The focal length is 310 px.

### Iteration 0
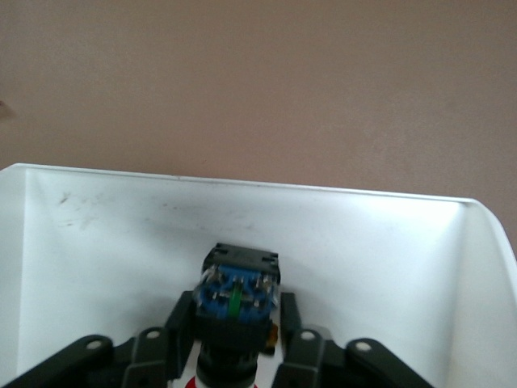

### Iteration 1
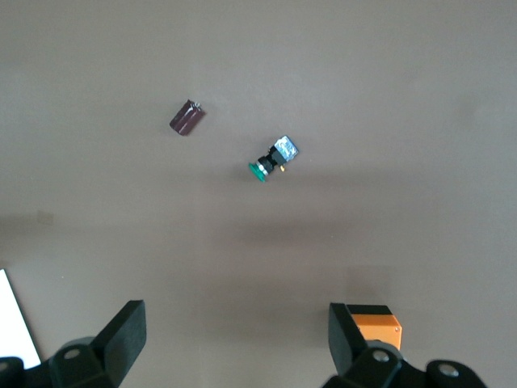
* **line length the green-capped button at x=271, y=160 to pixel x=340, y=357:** 0.385 m
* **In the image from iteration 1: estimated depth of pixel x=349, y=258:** 0.542 m
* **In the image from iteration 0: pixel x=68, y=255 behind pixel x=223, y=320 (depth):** 0.061 m
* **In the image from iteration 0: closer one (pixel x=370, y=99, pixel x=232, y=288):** pixel x=232, y=288
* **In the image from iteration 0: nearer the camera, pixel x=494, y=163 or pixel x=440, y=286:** pixel x=440, y=286
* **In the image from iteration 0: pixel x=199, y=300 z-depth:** 0.135 m
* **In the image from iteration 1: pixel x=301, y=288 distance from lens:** 0.558 m
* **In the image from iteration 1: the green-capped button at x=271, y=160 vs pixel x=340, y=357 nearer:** pixel x=340, y=357
